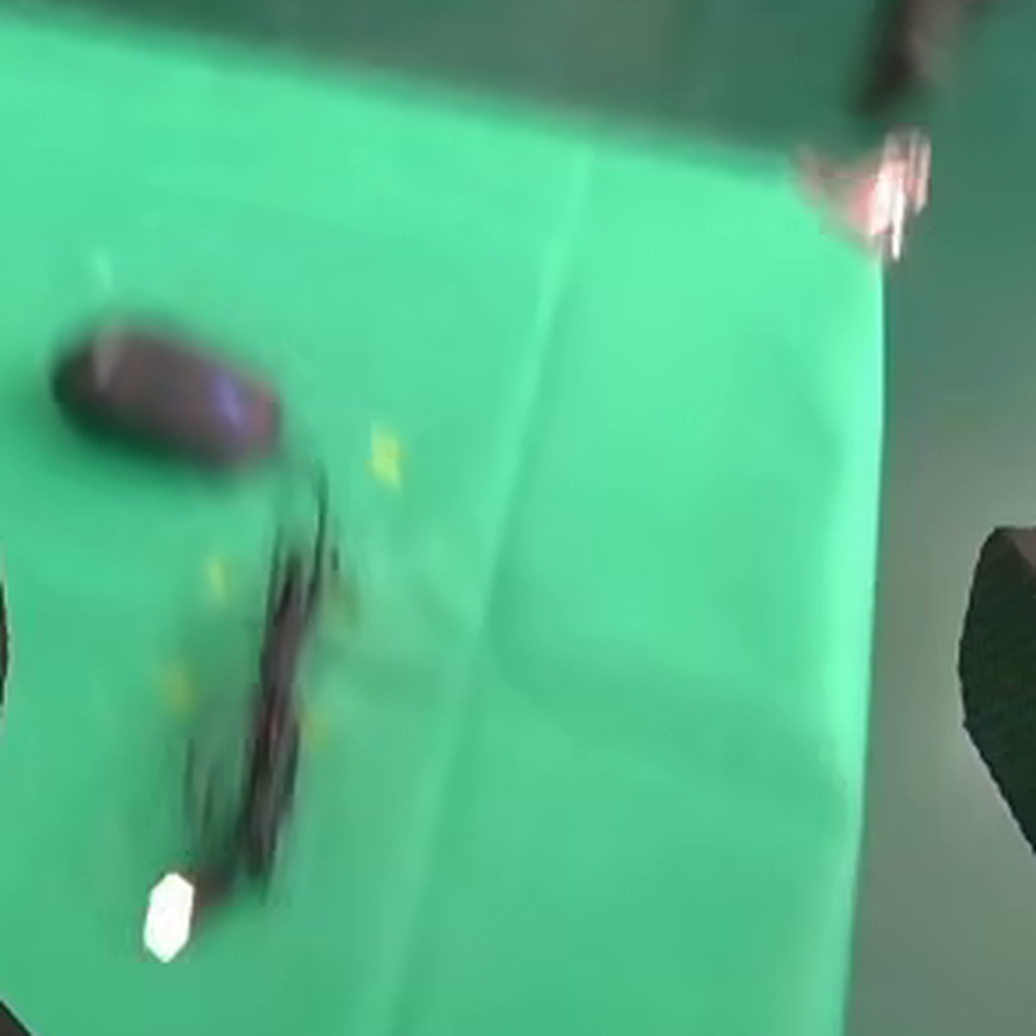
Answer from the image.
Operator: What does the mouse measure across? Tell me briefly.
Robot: Approximately 5.2 centimeters.
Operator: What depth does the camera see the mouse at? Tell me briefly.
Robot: Maybe 63.3 centimeters.
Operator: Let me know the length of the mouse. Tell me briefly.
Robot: It's about 10.0 centimeters long.
